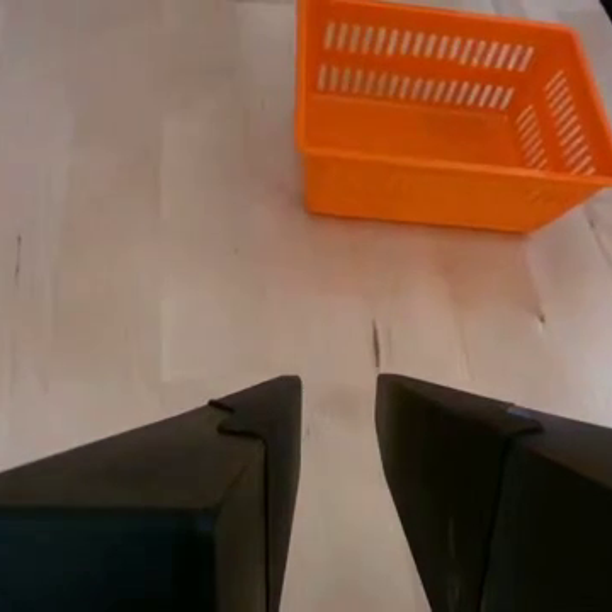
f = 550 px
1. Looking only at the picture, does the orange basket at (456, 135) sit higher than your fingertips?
yes
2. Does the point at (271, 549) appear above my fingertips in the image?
no
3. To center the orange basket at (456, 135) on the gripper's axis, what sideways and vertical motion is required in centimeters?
right: 9.4 centimeters / up: 4.2 centimeters
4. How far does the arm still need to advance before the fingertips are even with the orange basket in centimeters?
approx. 25.7 centimeters
